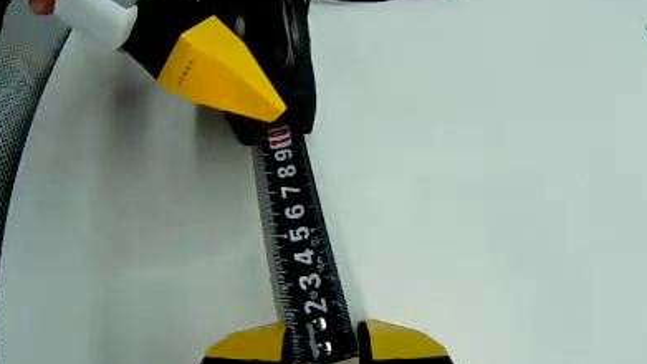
The distance between the lens and the tape measure at column 303, row 270 is 12.3 cm.
Measured across, the tape measure at column 303, row 270 comes to 2.3 cm.
